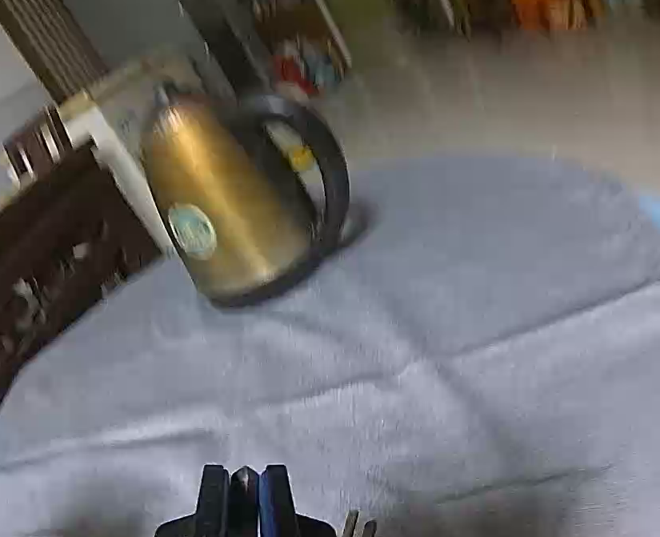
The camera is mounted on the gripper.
Question: Camera-to-point (543, 128) range? No need to be exact.
Answer: 194 cm

Question: Which is closer to the camera if you compare point (573, 97) and point (518, 309)?
Answer: Point (518, 309)

Question: From this vantage point, how far off is point (419, 462)? No need to be exact.
Answer: 27 cm

Question: is point (433, 186) behind point (578, 125) depth-wise
Answer: No

